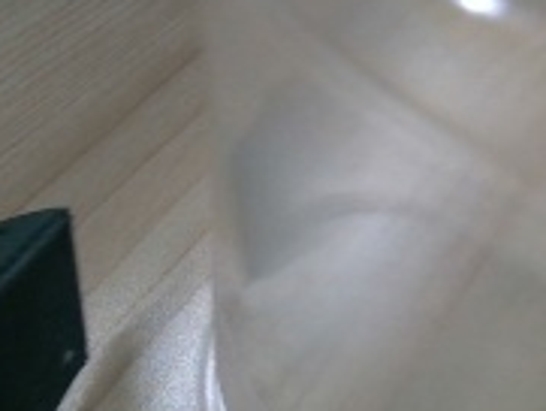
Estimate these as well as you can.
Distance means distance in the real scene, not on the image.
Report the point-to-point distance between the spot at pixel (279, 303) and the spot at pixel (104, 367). 3.5cm.
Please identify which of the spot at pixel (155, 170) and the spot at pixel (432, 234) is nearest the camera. The spot at pixel (432, 234).
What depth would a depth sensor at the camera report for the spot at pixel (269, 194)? 11.3cm.
